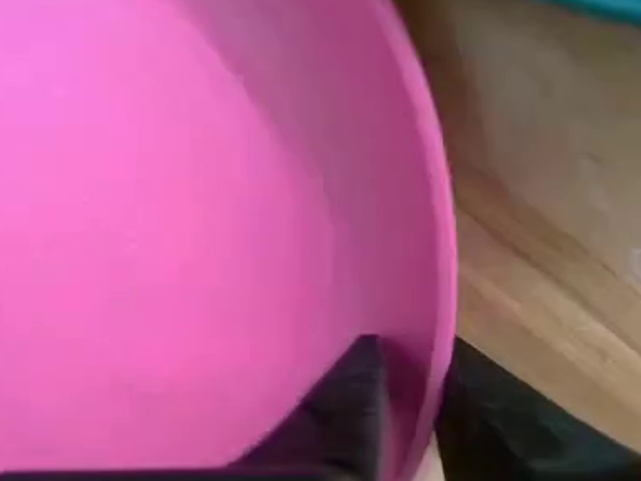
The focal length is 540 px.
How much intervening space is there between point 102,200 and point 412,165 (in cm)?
7.2

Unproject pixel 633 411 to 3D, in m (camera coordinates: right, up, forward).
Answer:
(0.060, -0.033, 0.097)

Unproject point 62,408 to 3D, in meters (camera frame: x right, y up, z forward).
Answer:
(-0.064, -0.042, 0.137)

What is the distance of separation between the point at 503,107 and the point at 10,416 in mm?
141

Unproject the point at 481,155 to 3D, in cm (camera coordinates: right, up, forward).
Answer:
(3.1, 1.6, 10.3)

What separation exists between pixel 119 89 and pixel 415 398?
8.8cm

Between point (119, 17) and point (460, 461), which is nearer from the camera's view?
point (460, 461)

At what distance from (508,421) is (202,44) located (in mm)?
91

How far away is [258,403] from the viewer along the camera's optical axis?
120mm

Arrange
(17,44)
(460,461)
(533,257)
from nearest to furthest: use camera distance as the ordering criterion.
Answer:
(460,461) < (533,257) < (17,44)

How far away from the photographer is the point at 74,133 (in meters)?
0.123

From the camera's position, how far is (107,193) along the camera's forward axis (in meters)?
0.124

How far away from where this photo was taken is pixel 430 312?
0.306 ft

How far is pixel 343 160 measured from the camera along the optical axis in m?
0.104

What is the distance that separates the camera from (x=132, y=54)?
0.382 feet

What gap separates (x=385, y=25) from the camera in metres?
0.092

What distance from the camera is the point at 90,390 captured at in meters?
0.134

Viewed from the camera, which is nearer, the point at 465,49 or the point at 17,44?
the point at 465,49

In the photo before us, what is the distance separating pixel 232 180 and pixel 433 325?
0.170ft

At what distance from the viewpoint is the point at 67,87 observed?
12.2cm

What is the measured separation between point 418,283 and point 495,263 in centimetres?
1.9

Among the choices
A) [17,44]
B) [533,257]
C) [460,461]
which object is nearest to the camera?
[460,461]
